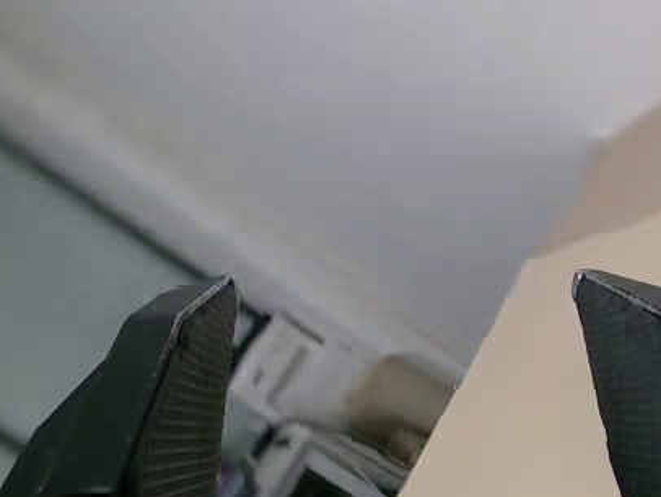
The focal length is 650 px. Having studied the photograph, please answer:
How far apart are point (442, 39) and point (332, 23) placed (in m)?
0.16

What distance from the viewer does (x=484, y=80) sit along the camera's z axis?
84.3 cm

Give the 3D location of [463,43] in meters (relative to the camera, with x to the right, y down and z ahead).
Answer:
(0.168, -0.259, 0.813)

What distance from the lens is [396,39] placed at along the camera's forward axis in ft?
2.81

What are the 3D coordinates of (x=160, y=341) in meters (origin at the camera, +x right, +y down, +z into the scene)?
(-0.019, 0.011, 0.073)

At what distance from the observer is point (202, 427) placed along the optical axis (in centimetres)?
8.0

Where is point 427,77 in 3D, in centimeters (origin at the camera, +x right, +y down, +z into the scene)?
(13.3, -23.4, 88.4)

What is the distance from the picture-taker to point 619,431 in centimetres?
8.6

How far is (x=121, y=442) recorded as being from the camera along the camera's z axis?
6.1cm

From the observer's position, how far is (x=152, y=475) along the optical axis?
0.06 metres

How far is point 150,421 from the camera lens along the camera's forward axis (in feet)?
0.21

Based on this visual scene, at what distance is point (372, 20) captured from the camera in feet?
2.80

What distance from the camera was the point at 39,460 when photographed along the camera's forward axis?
2.40 inches
